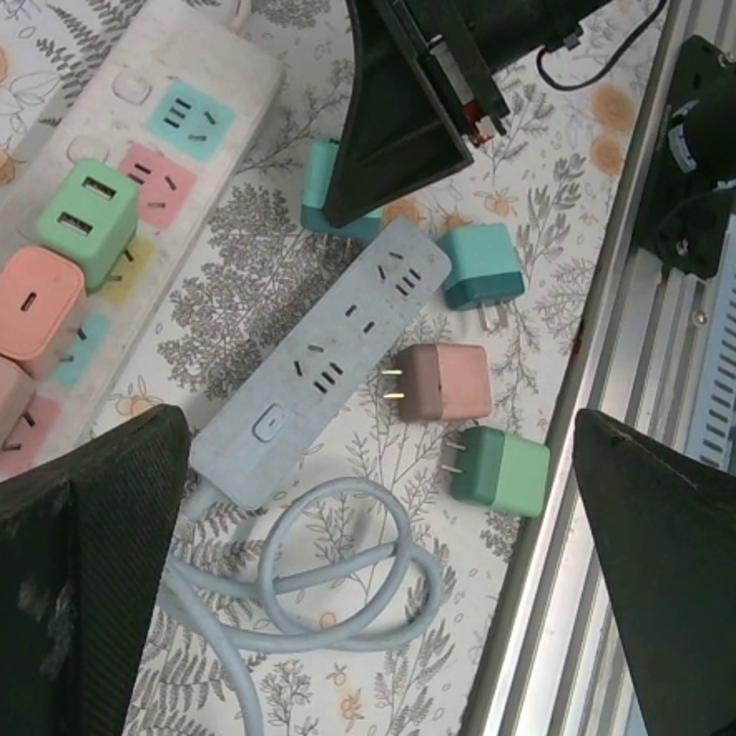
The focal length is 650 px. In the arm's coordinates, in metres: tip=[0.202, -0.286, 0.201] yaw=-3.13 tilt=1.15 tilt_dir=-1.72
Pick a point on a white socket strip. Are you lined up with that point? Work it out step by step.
White socket strip: at (203, 39)
Where the gripper would land if lowered vertically: (260, 464)
Error right in the image ~ -0.042 m
Error up in the image ~ 0.214 m
Image right, in the arm's axes = (cos(yaw), sin(yaw)) = (cos(-3.13), sin(-3.13)) = (-1.000, -0.012)
Image up, in the arm's axes = (-sin(yaw), cos(yaw)) = (0.012, -1.000)
Move = error right * image right + error up * image up = -0.042 * (-1.000, -0.012) + 0.214 * (0.012, -1.000) = (0.045, -0.213) m
Goal = tip + move = (0.202, -0.286) + (0.045, -0.213) = (0.247, -0.499) m
Length of the move = sqrt(0.045**2 + (-0.213)**2) = 0.218 m
Lined up (within 0.02 m)? 0.218 >= 0.02, so no
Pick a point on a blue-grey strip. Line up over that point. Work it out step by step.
Blue-grey strip: at (329, 354)
Where the gripper would land if lowered vertically: (260, 464)
Error right in the image ~ 0.033 m
Error up in the image ~ 0.055 m
Image right, in the arm's axes = (cos(yaw), sin(yaw)) = (cos(-3.13), sin(-3.13)) = (-1.000, -0.012)
Image up, in the arm's axes = (-sin(yaw), cos(yaw)) = (0.012, -1.000)
Move = error right * image right + error up * image up = 0.033 * (-1.000, -0.012) + 0.055 * (0.012, -1.000) = (-0.032, -0.055) m
Goal = tip + move = (0.202, -0.286) + (-0.032, -0.055) = (0.170, -0.341) m
Length of the move = sqrt((-0.032)**2 + (-0.055)**2) = 0.064 m
Lined up before moving (within 0.02 m)? 0.064 >= 0.02, so no
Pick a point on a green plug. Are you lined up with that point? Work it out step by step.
Green plug: at (88, 221)
Where the gripper would land if lowered vertically: (260, 464)
Error right in the image ~ -0.079 m
Error up in the image ~ 0.087 m
Image right, in the arm's axes = (cos(yaw), sin(yaw)) = (cos(-3.13), sin(-3.13)) = (-1.000, -0.012)
Image up, in the arm's axes = (-sin(yaw), cos(yaw)) = (0.012, -1.000)
Move = error right * image right + error up * image up = -0.079 * (-1.000, -0.012) + 0.087 * (0.012, -1.000) = (0.080, -0.086) m
Goal = tip + move = (0.202, -0.286) + (0.080, -0.086) = (0.282, -0.372) m
Length of the move = sqrt(0.080**2 + (-0.086)**2) = 0.117 m
Lined up (within 0.02 m)? 0.117 >= 0.02, so no
